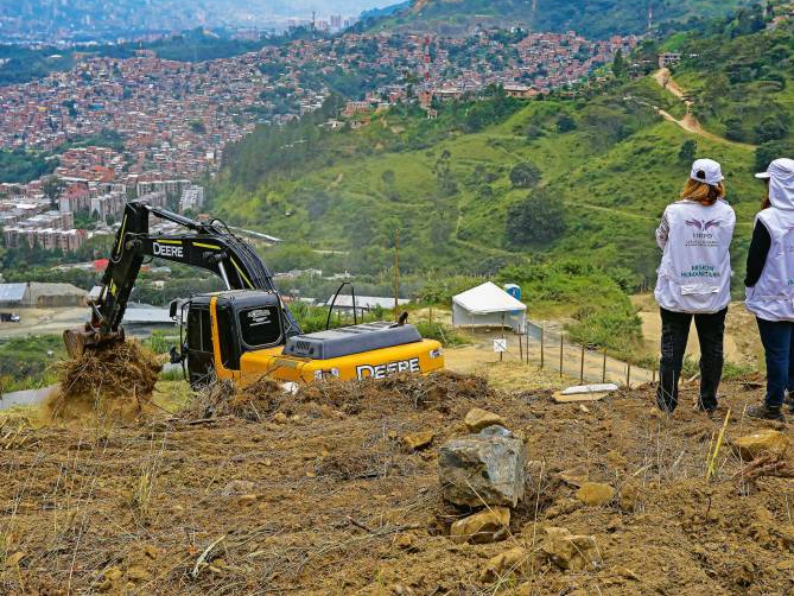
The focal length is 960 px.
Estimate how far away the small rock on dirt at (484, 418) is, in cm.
453.1
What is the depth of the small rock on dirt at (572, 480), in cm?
407.0
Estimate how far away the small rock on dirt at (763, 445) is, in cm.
425.4
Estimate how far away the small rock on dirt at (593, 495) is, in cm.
376.6
